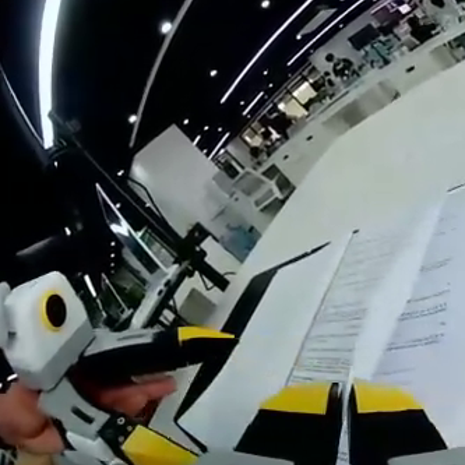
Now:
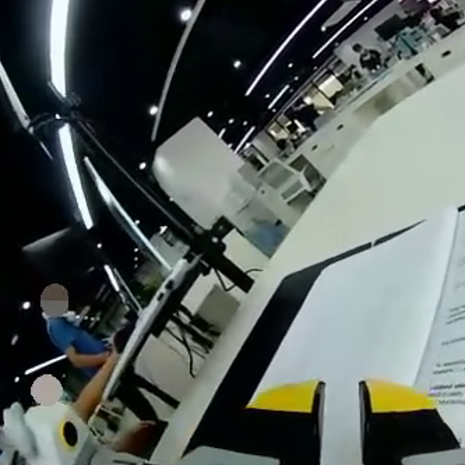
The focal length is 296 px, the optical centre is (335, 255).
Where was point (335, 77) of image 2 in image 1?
[309, 83]
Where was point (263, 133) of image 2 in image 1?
[237, 139]
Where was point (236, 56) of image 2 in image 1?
[213, 66]
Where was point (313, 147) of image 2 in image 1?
[284, 157]
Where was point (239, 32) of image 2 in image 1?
[216, 42]
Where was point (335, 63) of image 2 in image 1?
[309, 70]
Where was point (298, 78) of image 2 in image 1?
[272, 85]
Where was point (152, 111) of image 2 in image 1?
[131, 118]
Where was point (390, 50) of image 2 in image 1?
[364, 58]
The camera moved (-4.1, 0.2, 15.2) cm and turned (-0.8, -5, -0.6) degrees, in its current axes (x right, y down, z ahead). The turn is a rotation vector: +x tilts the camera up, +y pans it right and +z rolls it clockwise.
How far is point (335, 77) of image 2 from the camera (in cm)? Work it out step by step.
Same point in image 1: (309, 83)
Lens distortion: too large to triangulate
Depth by eye ≈ 485.6 cm
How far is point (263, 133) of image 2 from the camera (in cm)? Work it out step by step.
Same point in image 1: (237, 139)
Lens distortion: too large to triangulate
Depth by eye ≈ 503.0 cm
